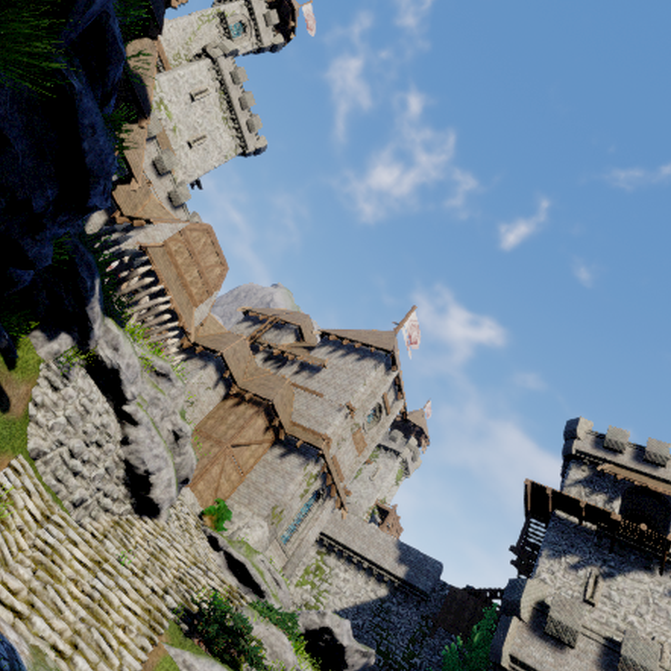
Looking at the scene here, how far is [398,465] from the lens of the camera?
7557 cm

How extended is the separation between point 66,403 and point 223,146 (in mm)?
42775

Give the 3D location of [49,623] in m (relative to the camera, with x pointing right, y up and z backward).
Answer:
(-5.79, -5.75, -10.55)

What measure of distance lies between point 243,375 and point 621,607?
26.1m

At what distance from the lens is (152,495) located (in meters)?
18.1

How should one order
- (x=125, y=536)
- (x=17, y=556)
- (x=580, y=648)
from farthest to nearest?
(x=580, y=648) > (x=125, y=536) > (x=17, y=556)

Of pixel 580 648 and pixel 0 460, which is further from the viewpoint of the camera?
pixel 580 648

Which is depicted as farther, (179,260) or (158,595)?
(179,260)

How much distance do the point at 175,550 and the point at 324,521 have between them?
16.6 meters

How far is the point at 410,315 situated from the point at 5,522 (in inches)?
1409

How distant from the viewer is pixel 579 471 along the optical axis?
35.2 meters

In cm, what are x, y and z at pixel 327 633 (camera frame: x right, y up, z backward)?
(-43, -1574, -2761)

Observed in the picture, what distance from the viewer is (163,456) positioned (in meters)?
17.7

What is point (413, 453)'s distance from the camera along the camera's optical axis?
7811 centimetres

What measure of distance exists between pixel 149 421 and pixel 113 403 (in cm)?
135

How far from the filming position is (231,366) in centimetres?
3102

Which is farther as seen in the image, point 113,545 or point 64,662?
point 113,545

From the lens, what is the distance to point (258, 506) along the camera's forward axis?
2896 cm

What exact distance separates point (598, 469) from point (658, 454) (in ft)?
13.8

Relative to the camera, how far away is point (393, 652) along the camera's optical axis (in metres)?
37.0

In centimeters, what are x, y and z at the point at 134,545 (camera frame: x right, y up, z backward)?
(-662, -681, -1687)

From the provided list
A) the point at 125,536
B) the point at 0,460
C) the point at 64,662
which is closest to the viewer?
the point at 64,662

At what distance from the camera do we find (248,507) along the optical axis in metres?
29.0
